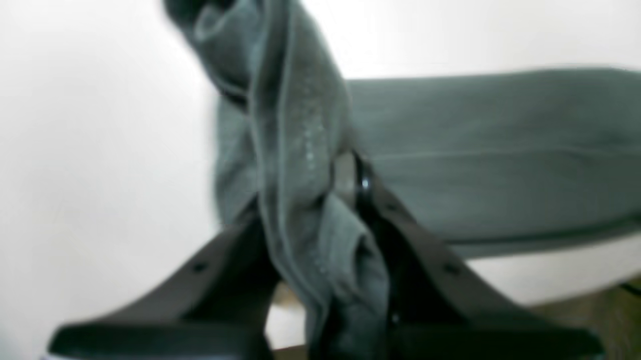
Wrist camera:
The 3D distance between pixel (x=37, y=25) and pixel (x=58, y=245) comes to 140 mm.
Pixel (x=40, y=26) appears at a camera distance of 162 mm.
Judging by eye, pixel (x=37, y=25) is 162 mm from the camera.
The range from the camera to pixel (x=58, y=245) is 180 mm.
The distance of pixel (x=161, y=218) from pixel (x=129, y=125) is about 62 mm.
Pixel (x=55, y=49) and pixel (x=40, y=26) sit about 16 mm from each other.
The distance from the camera to pixel (x=161, y=218) comes out to 177 mm.
